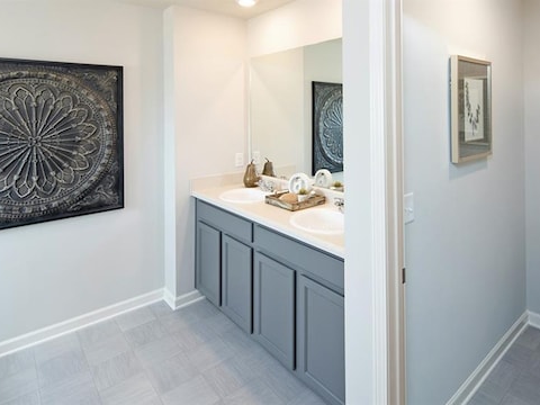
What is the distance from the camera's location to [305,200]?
2.40m

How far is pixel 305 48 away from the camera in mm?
2592

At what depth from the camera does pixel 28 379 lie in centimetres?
223

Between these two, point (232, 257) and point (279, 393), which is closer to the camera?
point (279, 393)

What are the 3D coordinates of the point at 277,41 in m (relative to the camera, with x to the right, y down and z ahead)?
(0.06, -1.20, 2.79)

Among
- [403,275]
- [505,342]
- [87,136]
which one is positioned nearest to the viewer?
[403,275]

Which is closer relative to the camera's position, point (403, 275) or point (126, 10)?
point (403, 275)

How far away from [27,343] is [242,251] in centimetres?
154

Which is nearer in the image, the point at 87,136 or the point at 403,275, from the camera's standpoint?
the point at 403,275

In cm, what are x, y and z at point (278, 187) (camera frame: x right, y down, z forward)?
(7, -12, 295)

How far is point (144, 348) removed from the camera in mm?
2475

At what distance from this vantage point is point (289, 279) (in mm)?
1979

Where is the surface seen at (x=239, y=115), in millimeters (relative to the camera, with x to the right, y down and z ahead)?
(-252, -728, 3155)

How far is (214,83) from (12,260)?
1.82 m

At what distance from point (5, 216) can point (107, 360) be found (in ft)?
3.50

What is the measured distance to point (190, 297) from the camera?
304 centimetres

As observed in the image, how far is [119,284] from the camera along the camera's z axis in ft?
9.57

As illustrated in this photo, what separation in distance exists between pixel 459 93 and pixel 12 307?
2866mm

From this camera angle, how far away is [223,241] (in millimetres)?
2611

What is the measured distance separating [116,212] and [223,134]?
1.00m

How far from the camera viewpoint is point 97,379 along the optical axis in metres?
2.19

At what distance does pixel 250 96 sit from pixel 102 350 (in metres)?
2.15

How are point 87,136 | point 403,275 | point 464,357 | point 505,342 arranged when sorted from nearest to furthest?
point 403,275 → point 464,357 → point 505,342 → point 87,136
